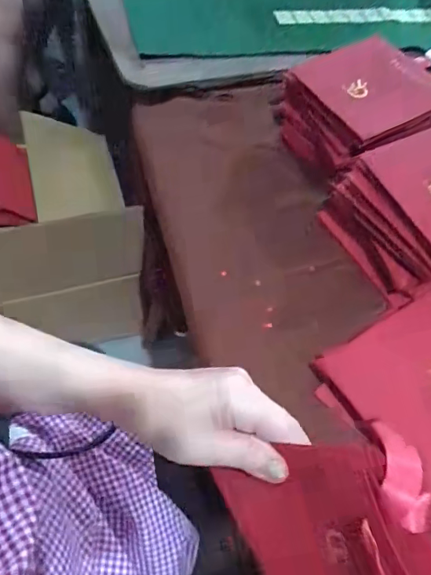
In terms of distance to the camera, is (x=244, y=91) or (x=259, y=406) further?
(x=244, y=91)

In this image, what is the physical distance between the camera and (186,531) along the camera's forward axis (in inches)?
17.11

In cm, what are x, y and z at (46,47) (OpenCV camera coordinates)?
(-35.1, -48.2, 94.4)

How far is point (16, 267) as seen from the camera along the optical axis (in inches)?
27.29

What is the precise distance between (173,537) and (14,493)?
0.718ft

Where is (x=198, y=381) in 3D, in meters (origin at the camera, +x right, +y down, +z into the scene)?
(-0.012, 0.059, 0.271)

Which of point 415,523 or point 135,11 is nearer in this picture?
point 415,523

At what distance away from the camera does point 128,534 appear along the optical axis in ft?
1.29

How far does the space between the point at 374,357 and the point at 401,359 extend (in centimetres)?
2.3

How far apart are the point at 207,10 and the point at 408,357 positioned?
38.84 inches

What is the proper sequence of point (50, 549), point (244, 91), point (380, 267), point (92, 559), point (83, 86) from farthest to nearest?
1. point (83, 86)
2. point (244, 91)
3. point (380, 267)
4. point (92, 559)
5. point (50, 549)

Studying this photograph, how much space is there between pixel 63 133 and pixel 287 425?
86.4cm

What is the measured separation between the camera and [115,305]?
2.571 ft

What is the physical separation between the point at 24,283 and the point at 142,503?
446 mm

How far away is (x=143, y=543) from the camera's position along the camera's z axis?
0.40 m

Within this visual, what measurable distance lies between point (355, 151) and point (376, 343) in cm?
22.1

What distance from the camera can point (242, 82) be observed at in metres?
0.65

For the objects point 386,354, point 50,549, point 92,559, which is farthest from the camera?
point 386,354

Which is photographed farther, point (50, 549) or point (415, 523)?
point (50, 549)

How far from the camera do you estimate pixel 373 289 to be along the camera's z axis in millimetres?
514

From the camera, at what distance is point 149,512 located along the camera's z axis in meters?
0.41

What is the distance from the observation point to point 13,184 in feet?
2.68

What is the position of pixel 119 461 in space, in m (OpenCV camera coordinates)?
(-0.093, 0.167, 0.412)
